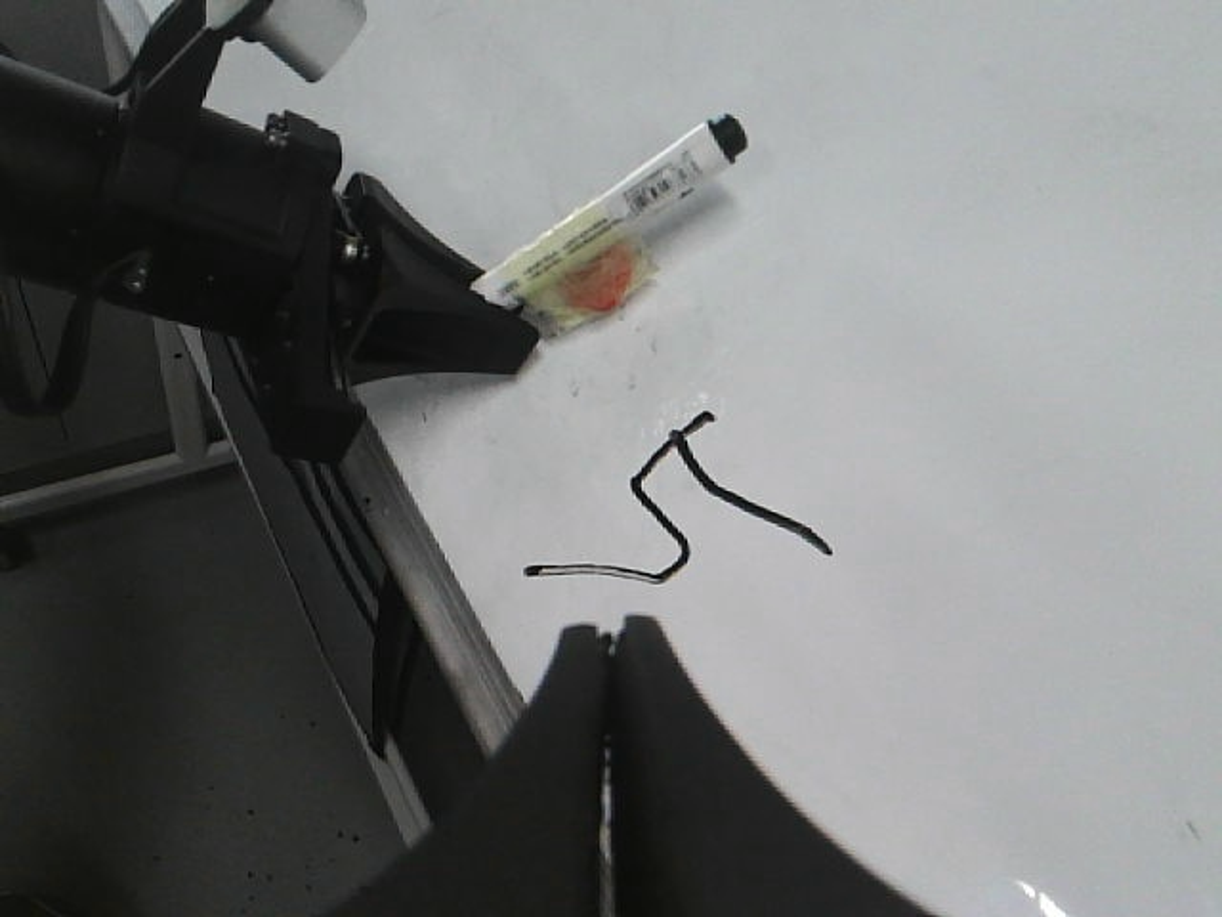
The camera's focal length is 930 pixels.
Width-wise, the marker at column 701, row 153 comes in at 0.6 inches.
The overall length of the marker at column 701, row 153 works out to 4.2 inches.
